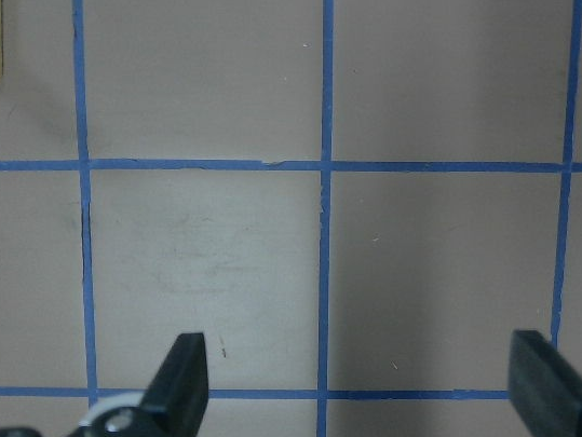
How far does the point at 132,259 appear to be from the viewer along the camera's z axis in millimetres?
517

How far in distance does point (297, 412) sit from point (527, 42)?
0.435 meters

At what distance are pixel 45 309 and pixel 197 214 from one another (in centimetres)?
18.4

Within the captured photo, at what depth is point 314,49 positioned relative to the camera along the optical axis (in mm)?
484

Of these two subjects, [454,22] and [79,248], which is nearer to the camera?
[454,22]

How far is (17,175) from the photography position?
51.4cm

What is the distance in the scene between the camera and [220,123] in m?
0.497

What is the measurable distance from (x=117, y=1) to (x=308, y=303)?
0.346 m

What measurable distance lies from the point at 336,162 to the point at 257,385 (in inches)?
9.60

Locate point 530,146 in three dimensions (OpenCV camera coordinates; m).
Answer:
(0.235, -0.071, 0.483)

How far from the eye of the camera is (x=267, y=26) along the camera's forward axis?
0.485 metres

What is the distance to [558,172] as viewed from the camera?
0.484 m

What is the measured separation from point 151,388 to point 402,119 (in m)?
0.420

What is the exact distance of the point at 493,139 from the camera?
1.589ft

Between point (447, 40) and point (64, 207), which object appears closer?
point (447, 40)

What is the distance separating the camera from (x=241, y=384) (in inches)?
20.72

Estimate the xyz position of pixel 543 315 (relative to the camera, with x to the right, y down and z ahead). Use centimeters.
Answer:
(25.8, 9.9, 50.1)

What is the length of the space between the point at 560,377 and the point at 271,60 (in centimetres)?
42.8

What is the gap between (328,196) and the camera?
1.639ft

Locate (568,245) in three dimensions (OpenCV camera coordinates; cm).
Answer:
(27.9, 2.7, 49.2)

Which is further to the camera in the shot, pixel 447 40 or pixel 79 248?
pixel 79 248
